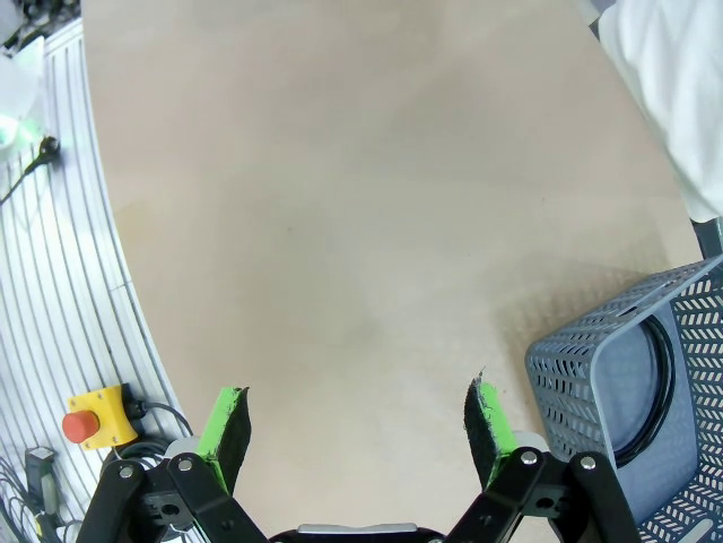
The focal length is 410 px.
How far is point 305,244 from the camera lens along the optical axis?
35.4 centimetres

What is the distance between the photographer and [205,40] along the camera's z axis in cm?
36.4

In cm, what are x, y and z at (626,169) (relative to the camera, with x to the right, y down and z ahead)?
(29.7, -12.5, 38.1)

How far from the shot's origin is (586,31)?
1.299ft

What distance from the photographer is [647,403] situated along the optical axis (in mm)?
359

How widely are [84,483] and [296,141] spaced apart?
1.826 feet

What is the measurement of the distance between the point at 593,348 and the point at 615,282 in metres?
0.176

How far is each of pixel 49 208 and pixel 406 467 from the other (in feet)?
1.959

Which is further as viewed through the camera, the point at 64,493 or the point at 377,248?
the point at 64,493

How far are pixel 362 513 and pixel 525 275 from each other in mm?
270

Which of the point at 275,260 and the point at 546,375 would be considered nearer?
the point at 546,375

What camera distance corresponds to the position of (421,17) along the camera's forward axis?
0.381 meters

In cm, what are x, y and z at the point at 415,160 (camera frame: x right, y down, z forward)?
(4.9, -11.2, 36.6)

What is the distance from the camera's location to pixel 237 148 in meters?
0.357

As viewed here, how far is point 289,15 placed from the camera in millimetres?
372

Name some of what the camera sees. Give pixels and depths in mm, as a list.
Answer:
- counter (340, 226): 357 mm

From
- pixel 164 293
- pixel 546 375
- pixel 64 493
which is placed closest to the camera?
pixel 546 375

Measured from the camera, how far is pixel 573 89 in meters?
0.385
